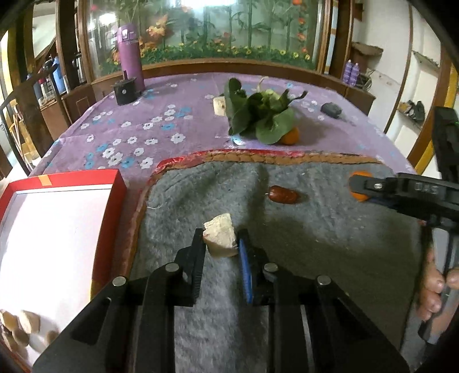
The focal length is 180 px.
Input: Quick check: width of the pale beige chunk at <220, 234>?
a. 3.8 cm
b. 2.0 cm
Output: b.
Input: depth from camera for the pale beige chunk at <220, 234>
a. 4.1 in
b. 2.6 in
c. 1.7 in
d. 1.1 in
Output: a.
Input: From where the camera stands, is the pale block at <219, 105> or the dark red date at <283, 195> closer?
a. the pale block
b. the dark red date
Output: b.
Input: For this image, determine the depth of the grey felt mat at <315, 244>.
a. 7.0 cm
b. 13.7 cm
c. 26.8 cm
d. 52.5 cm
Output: b.
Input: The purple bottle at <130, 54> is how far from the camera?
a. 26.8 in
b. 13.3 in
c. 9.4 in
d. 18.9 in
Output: b.
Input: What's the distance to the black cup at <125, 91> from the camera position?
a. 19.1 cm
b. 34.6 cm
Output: b.
